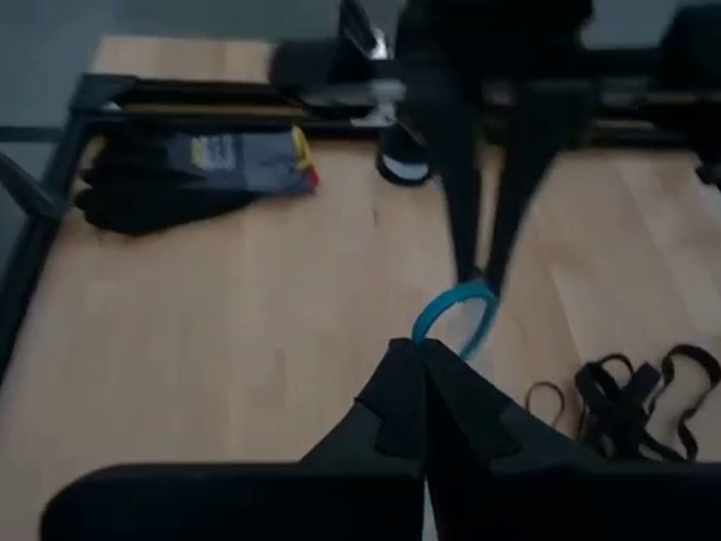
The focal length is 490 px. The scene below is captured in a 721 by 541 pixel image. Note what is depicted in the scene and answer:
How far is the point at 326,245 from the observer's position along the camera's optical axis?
1.551 ft

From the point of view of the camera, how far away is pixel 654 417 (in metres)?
0.394

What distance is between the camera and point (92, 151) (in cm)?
50.9

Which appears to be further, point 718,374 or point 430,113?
point 718,374

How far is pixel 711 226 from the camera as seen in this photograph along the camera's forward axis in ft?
1.732

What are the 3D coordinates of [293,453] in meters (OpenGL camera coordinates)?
(-0.050, -0.137, -0.364)

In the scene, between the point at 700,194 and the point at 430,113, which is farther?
the point at 700,194

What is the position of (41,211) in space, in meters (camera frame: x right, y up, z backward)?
(-0.289, 0.054, -0.447)

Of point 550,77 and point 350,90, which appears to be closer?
point 550,77

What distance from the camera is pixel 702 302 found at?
0.467 metres

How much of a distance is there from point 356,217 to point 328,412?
0.664ft

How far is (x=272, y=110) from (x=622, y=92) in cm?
45.2

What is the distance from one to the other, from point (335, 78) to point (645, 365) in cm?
36.4

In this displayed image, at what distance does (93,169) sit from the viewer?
48.0 centimetres

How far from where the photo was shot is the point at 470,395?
76 mm

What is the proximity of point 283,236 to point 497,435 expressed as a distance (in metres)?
0.425

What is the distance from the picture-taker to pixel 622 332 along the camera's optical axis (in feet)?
1.448
